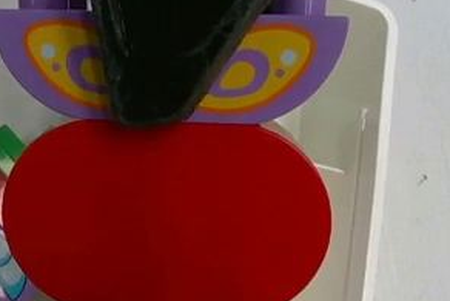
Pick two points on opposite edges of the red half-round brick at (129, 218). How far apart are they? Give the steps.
Physical size ≈ 6.3 cm
Opposite edges: (3, 214), (329, 225)
Size in the image = √((329 - 3)² + (225 - 214)²) = 326 px
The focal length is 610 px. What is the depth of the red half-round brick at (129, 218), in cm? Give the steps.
Depth = focal length × physical size / size in the image = 610 × 6.3 / 326 = 11.8 cm
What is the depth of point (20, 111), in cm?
35.7
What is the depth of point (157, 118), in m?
0.104
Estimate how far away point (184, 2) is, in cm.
9.5
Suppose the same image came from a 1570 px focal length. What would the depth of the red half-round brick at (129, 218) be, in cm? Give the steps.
Depth = focal length × physical size / size in the image = 1570 × 6.3 / 326 = 30.3 cm
